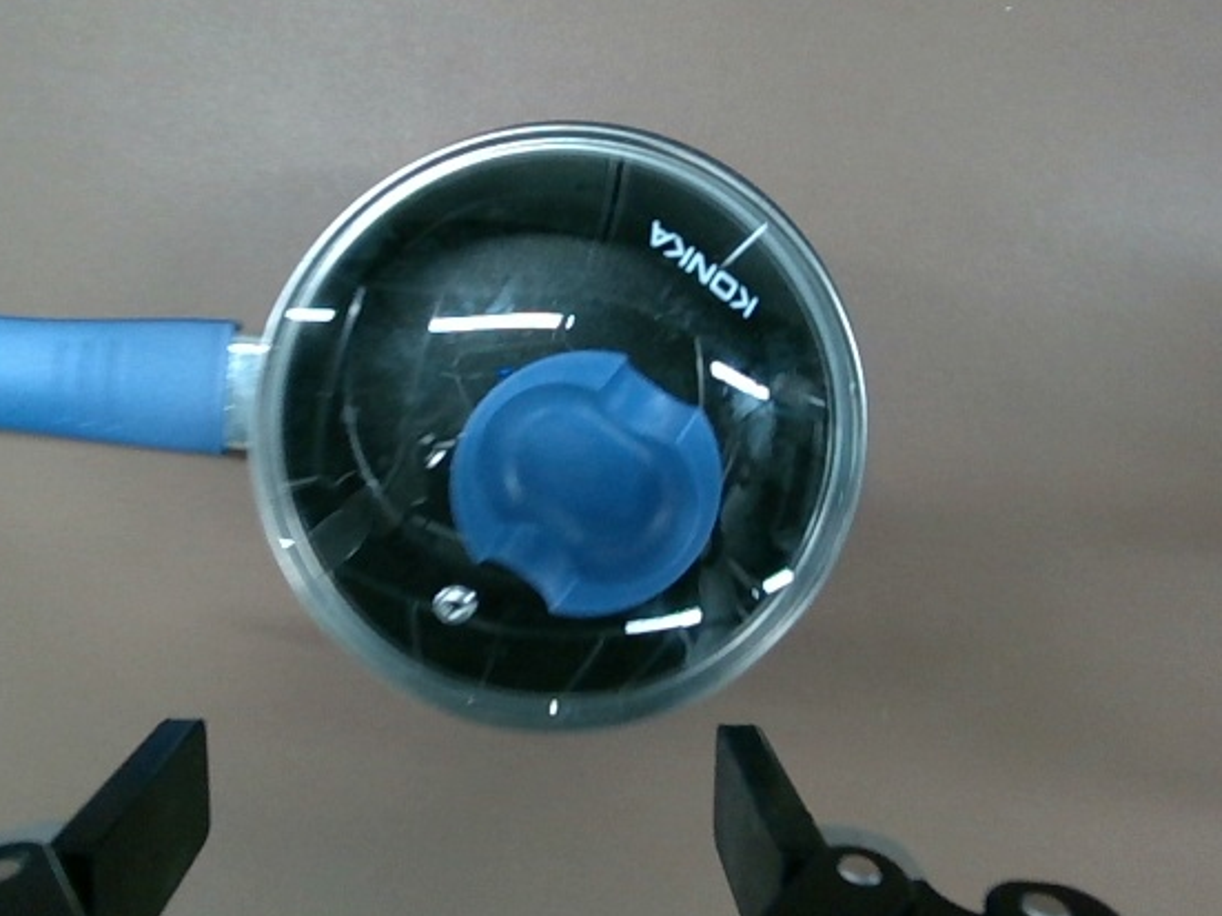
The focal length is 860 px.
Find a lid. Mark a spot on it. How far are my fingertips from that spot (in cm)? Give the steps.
Where the fingertips would meet: pixel (465, 740), depth ≈ 16.4 cm
Lid: pixel (571, 484), depth ≈ 19.1 cm
Forward = object depth − fingertip depth = 19.1 − 16.4 = 2.7 cm
Right of the fingertips ≈ 2.2 cm
Down from the fingertips ≈ -4.7 cm
Total distance = √(forward² + right² + down²) = √(2.7² + 2.2² + (-4.7)²) = 5.8 cm
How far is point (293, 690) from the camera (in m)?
0.34
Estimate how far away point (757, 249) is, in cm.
22.8
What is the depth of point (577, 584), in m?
0.20
